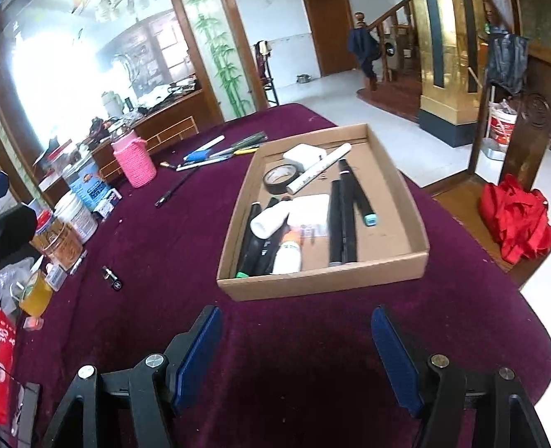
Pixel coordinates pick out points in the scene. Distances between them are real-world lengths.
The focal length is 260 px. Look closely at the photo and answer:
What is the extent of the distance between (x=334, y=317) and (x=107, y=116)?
1541 mm

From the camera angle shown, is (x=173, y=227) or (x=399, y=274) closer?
(x=399, y=274)

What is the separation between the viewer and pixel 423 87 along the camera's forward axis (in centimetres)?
169.1

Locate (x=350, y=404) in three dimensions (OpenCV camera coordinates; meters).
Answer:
(0.056, 0.138, 0.154)

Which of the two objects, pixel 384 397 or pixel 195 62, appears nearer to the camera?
pixel 384 397

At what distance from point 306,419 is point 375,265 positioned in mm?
139

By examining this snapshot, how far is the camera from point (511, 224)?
0.427 metres

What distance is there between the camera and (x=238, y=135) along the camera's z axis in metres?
0.647

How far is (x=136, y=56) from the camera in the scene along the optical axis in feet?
10.359

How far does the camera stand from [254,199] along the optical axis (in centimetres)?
38.2

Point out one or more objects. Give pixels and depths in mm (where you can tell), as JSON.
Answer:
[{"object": "black tape roll", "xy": [278, 176]}, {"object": "small black tube", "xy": [113, 278], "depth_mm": 336}, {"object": "pink knit-covered bottle", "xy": [133, 163], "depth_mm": 553}, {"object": "cardboard tray", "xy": [322, 281], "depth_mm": 219}, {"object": "black pen", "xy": [165, 198], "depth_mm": 489}]

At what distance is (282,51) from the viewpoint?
3872 mm

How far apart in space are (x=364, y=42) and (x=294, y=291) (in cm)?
317.6

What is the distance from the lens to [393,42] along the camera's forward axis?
8.344 ft

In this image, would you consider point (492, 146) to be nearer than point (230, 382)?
No

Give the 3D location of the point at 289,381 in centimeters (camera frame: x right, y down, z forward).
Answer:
(1.0, 13.1, 18.3)

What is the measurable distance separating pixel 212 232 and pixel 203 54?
1232 mm

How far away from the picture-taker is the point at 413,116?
2044mm
